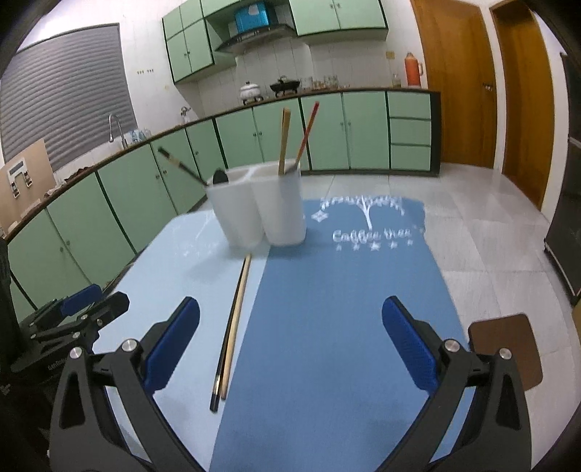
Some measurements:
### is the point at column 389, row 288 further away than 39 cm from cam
No.

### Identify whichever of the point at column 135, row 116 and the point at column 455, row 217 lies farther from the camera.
point at column 135, row 116

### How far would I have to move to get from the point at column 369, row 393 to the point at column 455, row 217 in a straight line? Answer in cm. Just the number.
141.8

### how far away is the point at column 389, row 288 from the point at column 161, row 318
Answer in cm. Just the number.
32.0

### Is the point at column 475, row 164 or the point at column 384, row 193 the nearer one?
point at column 384, row 193

